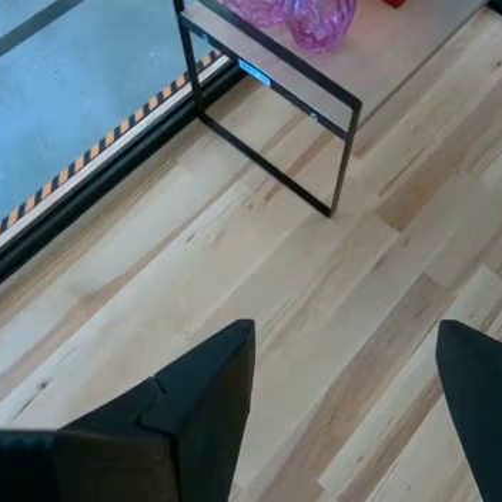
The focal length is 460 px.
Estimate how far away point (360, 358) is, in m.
0.46
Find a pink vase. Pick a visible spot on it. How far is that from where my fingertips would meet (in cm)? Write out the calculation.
Where the fingertips would meet: pixel (353, 341), depth ≈ 11.0 cm
Pink vase: pixel (313, 22), depth ≈ 37.7 cm
Forward = object depth - fingertip depth = 37.7 - 11.0 = 26.7 cm
Right of the fingertips ≈ -0.8 cm
Down from the fingertips ≈ -21.5 cm
Straight-line distance = √(forward² + right² + down²) = √(26.7² + (-0.8)² + (-21.5)²) = 34.3 cm
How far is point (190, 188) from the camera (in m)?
0.52
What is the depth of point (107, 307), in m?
0.46
